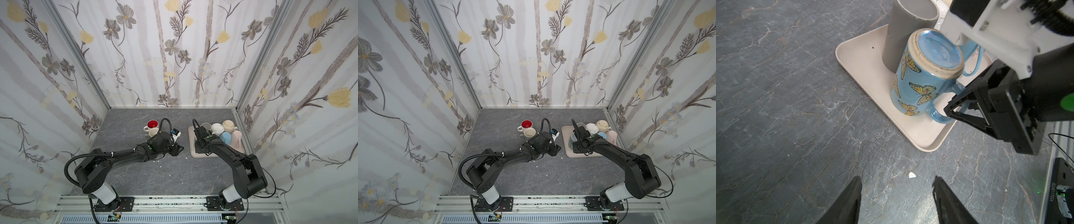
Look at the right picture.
Query: Estimate depth: the grey cup at (x=902, y=29).
A: 201 mm
B: 759 mm
C: 104 mm
D: 391 mm
Result: A
Query: How far is the mug at (x=921, y=87) beyond where the jaws currently end, along the gripper axis?
A: 37 mm
B: 64 mm
C: 21 mm
D: 110 mm
Result: D
Query: need to line up on the grey cup at (x=902, y=29), how much each way
A: 8 mm to the right, 107 mm up
B: 8 mm to the right, 107 mm down
Result: A
